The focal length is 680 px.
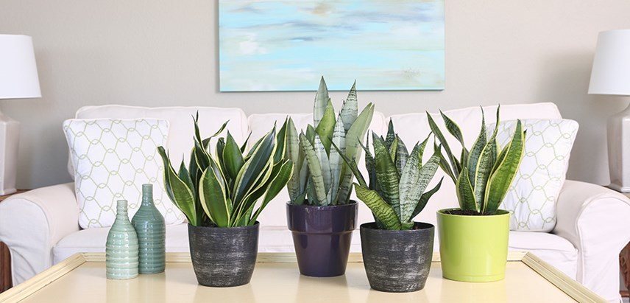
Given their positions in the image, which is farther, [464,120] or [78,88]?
[78,88]

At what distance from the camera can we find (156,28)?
3.39 meters

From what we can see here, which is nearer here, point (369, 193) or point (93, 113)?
point (369, 193)

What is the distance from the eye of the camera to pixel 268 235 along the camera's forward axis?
2418 millimetres

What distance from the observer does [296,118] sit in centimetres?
293

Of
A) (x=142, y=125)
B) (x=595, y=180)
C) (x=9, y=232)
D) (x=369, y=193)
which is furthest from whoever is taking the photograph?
(x=595, y=180)

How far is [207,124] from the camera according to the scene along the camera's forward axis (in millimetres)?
2938

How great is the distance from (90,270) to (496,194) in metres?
0.88

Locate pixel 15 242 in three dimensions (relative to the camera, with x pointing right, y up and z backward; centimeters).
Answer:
(-104, -32, -236)

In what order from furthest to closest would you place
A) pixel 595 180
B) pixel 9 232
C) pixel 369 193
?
pixel 595 180 → pixel 9 232 → pixel 369 193

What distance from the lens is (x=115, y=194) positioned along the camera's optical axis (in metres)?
2.66

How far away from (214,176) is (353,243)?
116 cm

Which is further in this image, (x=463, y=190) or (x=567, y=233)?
(x=567, y=233)

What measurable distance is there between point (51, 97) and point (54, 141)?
0.22 metres

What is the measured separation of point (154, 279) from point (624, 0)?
2.87 meters

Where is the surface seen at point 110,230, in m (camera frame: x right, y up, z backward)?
(-0.42, -0.16, -1.40)

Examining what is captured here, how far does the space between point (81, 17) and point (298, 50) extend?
110 cm

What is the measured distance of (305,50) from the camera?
334 centimetres

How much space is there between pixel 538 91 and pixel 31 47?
2.40 meters

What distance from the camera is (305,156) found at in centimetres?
130

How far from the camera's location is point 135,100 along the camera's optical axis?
341 centimetres

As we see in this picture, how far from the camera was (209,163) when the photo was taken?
4.23 feet

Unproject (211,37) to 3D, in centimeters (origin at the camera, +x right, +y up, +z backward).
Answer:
(-51, 56, -338)
